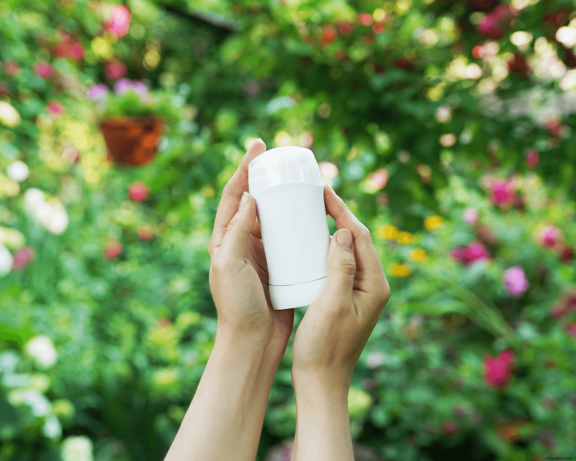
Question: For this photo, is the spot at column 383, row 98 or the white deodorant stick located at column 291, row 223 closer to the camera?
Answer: white deodorant stick located at column 291, row 223

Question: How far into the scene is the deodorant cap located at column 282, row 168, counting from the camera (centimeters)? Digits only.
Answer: 48.2

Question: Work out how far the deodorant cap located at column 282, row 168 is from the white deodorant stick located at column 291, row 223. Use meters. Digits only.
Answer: 0.043

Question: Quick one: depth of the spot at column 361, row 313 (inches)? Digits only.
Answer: 19.6

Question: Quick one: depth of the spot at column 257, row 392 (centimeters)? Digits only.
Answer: 52.0

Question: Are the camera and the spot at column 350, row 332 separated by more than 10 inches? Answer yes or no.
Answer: Yes

